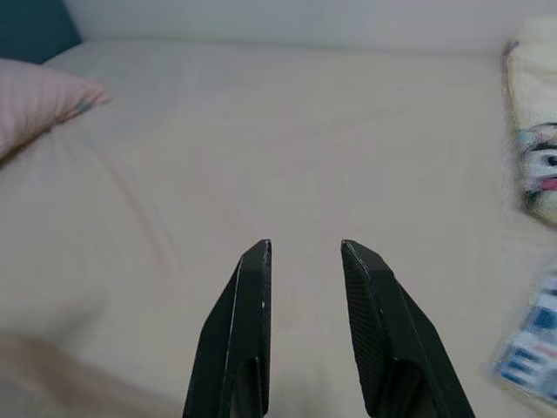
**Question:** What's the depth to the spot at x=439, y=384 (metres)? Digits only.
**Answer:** 0.063

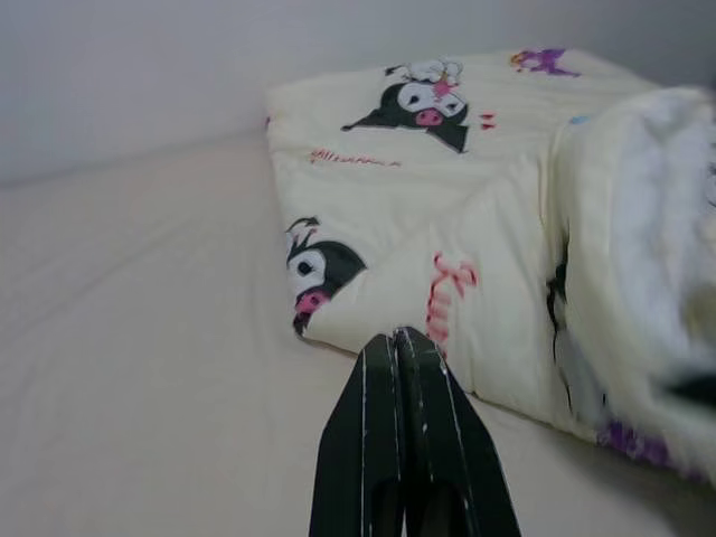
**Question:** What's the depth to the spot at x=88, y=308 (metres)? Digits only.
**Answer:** 0.613

